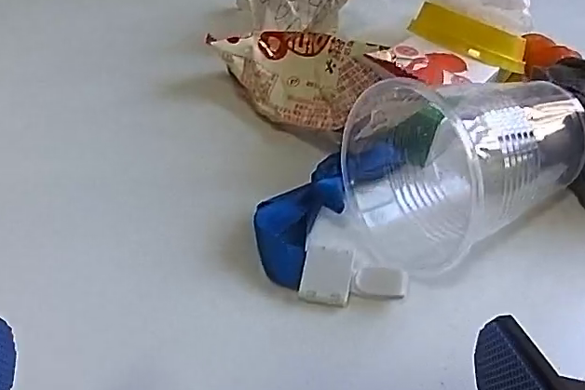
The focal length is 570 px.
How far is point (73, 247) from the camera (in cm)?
21.3
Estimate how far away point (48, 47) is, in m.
0.336
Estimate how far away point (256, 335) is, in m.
0.185
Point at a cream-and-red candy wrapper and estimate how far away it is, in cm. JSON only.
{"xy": [301, 79], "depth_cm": 27.3}
